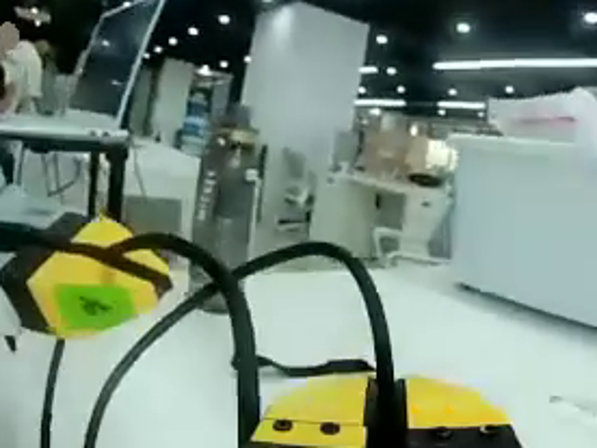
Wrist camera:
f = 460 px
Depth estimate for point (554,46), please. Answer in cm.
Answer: Approx. 438.3 centimeters.
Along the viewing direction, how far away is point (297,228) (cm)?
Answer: Approx. 485.2 centimeters.
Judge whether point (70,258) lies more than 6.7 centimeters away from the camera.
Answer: Yes.
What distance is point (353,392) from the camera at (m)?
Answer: Approx. 0.101 meters.
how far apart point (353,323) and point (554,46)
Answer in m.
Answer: Approx. 5.219 meters.
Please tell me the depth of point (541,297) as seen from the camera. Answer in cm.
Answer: Approx. 65.2 centimeters.
